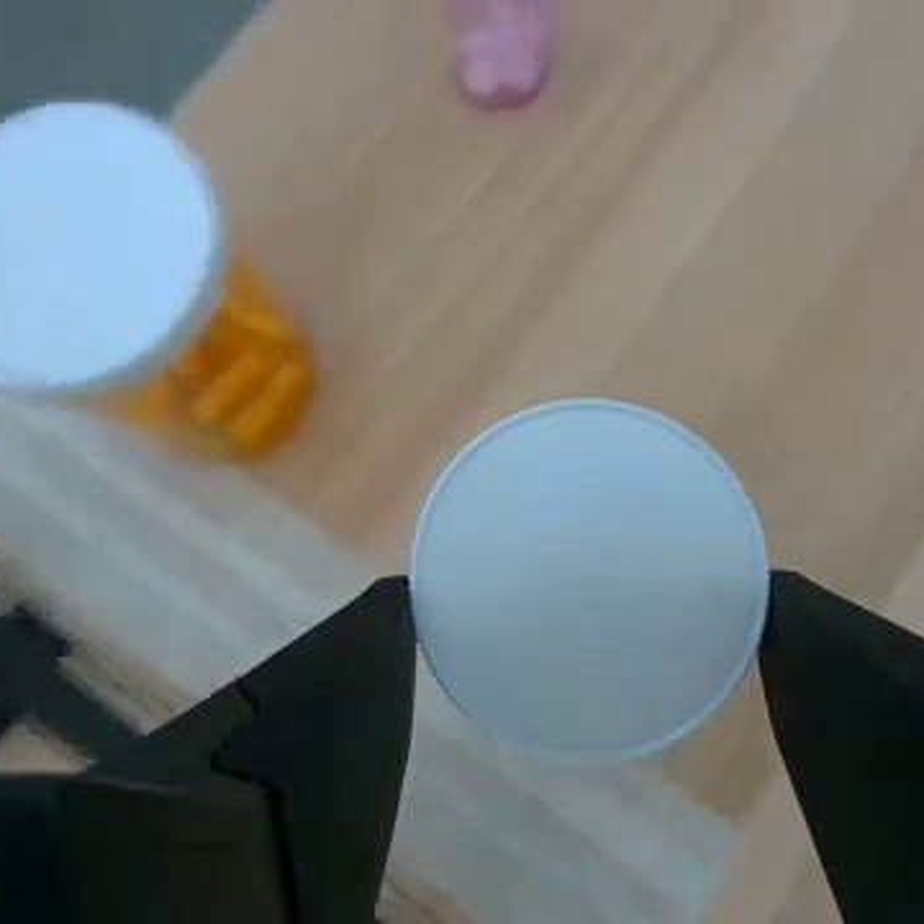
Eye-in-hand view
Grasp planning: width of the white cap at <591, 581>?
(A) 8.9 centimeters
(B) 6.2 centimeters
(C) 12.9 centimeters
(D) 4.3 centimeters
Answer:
(D)
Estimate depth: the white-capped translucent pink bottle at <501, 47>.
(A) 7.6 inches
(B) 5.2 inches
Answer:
(A)
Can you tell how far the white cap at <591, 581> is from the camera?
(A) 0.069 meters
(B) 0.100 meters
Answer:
(B)
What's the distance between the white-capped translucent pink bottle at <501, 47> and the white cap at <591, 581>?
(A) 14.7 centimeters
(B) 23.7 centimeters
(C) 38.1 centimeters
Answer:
(A)
